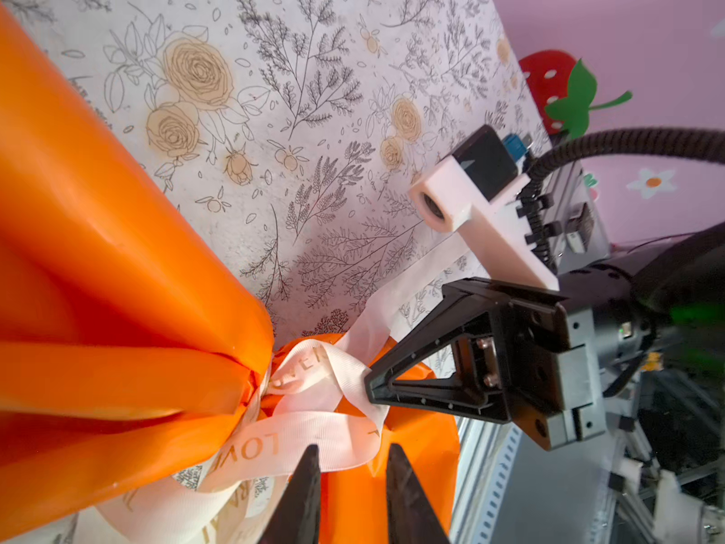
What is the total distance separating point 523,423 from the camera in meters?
0.158

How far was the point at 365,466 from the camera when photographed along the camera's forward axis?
166mm

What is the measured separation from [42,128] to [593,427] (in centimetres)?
22.2

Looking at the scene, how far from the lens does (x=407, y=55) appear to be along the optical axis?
30.6cm

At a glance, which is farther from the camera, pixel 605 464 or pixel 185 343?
pixel 605 464

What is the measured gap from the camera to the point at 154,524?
0.384 feet

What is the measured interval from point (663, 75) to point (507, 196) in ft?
1.540

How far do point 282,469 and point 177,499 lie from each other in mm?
42

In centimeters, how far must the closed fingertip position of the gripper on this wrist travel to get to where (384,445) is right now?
9.9

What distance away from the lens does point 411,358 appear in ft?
0.554

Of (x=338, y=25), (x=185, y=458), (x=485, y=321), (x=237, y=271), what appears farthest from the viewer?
(x=338, y=25)

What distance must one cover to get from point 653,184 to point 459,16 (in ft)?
1.427

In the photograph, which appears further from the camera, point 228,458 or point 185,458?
point 228,458

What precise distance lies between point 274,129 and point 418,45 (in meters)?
0.194

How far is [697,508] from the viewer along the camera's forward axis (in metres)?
0.690

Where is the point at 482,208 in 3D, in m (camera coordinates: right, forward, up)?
(0.061, 0.159, 0.030)

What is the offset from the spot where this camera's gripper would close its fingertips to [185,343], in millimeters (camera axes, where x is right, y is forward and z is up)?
(-64, 21, 29)

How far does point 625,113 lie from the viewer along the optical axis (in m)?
0.477

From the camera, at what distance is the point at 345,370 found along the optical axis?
0.550 ft

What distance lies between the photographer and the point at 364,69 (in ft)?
0.893

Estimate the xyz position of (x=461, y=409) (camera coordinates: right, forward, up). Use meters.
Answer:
(0.055, 0.169, -0.072)

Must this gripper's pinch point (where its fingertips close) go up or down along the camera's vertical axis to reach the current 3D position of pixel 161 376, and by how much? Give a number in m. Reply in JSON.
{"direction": "up", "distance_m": 0.022}

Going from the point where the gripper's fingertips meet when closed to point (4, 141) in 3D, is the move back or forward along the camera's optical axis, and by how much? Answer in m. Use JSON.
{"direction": "back", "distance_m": 0.023}

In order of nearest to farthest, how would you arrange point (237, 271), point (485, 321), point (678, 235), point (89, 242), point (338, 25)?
point (89, 242), point (485, 321), point (237, 271), point (338, 25), point (678, 235)

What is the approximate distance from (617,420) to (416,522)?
0.833 metres

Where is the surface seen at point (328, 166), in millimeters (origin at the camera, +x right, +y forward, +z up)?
(-28, 246, 78)
